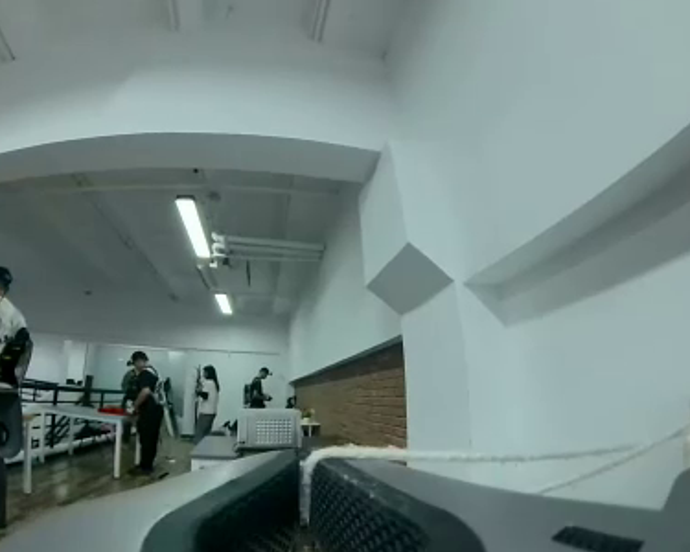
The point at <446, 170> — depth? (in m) 1.125 meters
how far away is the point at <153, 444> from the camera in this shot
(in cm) 295.7 centimeters
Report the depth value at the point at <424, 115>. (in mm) 1302 millimeters
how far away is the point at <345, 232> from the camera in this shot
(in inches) 109.1 inches
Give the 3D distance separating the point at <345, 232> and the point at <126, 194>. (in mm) 3010 millimeters
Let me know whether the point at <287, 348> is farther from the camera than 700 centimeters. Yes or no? no
